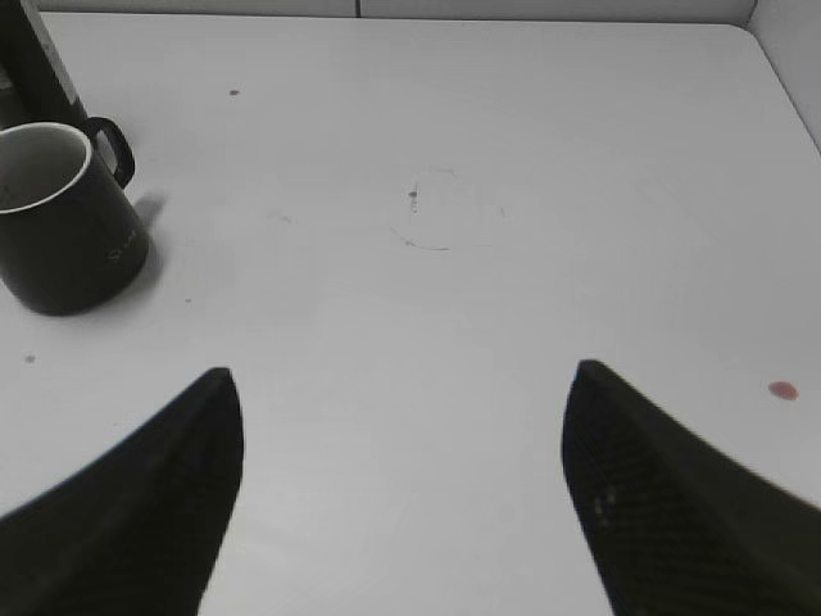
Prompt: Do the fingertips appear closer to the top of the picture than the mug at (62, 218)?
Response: no

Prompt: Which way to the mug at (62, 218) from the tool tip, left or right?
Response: left

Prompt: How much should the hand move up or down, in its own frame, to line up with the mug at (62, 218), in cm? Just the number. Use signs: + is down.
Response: 3.8

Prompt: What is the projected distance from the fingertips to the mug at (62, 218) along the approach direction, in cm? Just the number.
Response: 23.8

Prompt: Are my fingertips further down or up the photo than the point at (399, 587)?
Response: up

